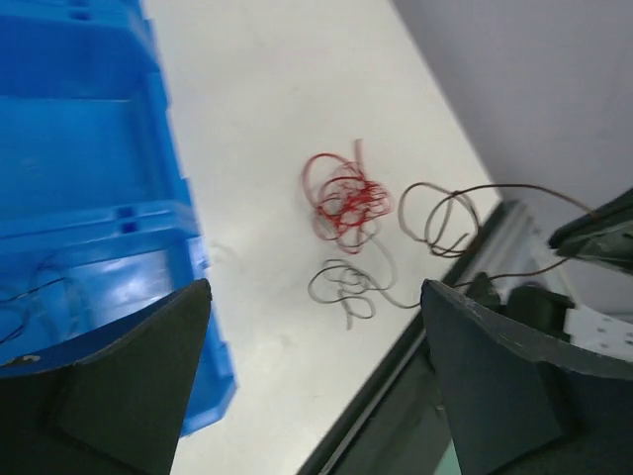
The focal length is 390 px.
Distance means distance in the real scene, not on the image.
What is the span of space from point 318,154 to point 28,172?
30.7 centimetres

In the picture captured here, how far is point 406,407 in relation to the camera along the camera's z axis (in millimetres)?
507

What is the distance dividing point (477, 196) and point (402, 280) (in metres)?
0.248

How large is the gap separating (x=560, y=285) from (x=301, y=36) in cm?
67.8

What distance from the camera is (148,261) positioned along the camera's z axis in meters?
0.364

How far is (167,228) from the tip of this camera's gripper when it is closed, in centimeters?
16.8

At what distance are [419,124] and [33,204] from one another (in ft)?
1.727

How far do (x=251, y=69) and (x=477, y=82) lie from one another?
42.0 centimetres

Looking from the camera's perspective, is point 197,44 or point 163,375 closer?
point 163,375

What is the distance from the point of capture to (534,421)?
0.072 metres

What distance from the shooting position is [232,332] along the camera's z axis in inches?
15.83

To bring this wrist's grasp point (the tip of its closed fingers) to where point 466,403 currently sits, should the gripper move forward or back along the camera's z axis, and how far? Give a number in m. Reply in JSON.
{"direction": "back", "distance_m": 0.045}

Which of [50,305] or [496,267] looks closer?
[50,305]

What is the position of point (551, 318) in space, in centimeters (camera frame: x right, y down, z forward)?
(28.6, 9.2, 47.3)

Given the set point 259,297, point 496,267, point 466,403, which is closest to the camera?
point 466,403

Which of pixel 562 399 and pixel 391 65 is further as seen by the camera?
pixel 391 65

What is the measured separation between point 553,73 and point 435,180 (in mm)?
241

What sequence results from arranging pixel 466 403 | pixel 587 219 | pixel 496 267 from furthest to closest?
1. pixel 496 267
2. pixel 587 219
3. pixel 466 403

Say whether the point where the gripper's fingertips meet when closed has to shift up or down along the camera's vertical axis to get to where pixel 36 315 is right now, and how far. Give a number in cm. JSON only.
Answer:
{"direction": "down", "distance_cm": 4.1}

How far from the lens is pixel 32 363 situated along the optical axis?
7.1cm

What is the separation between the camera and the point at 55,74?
312mm

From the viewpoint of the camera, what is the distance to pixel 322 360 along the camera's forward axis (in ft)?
1.493

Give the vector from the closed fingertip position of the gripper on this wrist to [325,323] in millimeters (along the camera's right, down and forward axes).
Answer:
(10, 78, 316)

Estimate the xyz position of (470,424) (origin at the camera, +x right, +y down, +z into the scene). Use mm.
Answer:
(40, 48, 102)

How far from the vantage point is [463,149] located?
2.219 ft

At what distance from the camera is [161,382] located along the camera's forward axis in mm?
104

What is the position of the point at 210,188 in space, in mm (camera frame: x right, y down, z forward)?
(-116, -59, 414)
